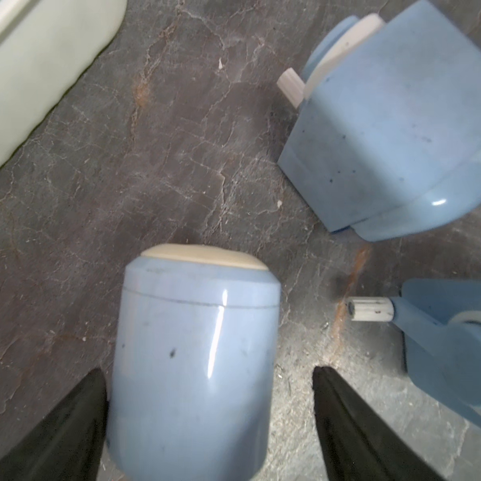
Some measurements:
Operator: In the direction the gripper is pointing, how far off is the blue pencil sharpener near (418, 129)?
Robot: 3.1cm
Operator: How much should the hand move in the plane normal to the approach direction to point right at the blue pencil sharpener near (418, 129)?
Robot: Right by 6.9cm / up by 7.7cm
